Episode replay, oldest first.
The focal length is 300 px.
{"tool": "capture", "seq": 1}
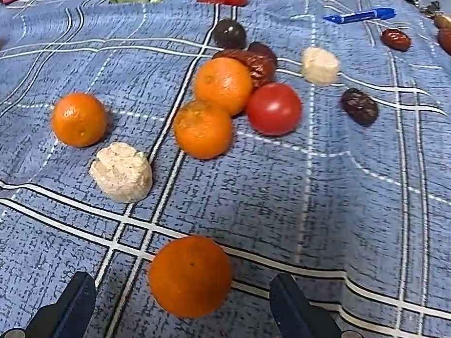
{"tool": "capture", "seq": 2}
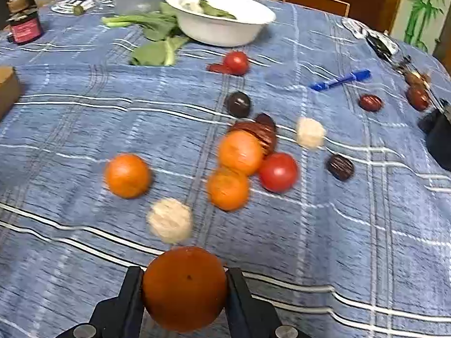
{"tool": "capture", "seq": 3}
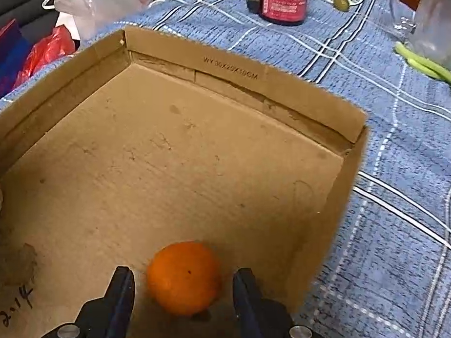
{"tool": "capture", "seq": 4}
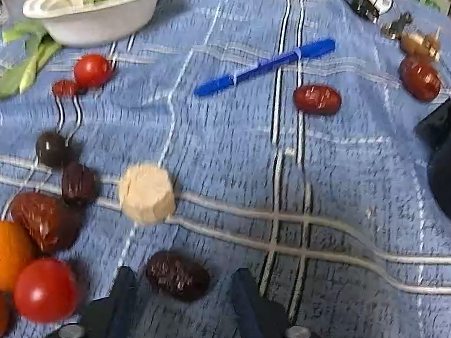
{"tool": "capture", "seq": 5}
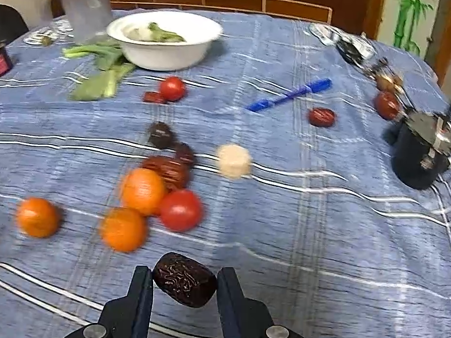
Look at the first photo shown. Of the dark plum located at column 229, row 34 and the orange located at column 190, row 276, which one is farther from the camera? Looks like the dark plum.
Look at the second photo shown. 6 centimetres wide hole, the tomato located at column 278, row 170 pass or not Yes.
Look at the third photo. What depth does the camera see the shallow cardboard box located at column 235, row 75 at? Close to 19.2 centimetres.
